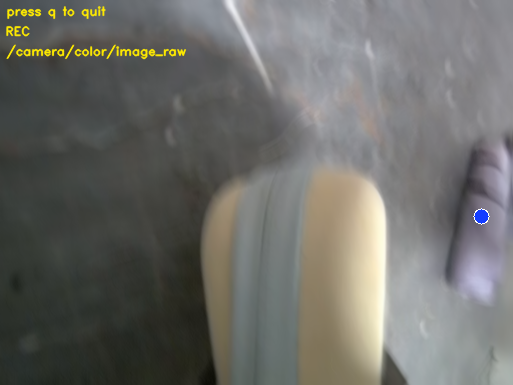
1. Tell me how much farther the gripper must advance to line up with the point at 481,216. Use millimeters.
226 millimetres
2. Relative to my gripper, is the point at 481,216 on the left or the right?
right
